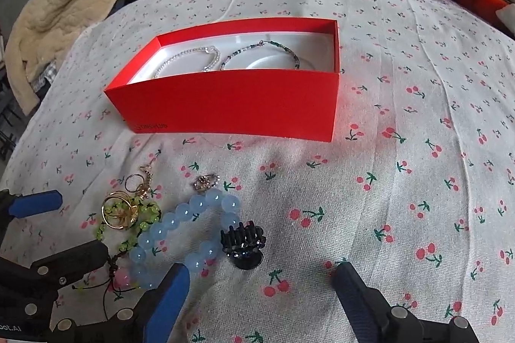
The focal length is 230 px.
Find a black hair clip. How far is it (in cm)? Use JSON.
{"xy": [242, 244], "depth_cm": 12.1}
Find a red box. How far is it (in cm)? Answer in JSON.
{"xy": [252, 101], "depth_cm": 13.7}
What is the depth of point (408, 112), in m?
0.15
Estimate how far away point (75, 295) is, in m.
0.12
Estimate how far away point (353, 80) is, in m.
0.18
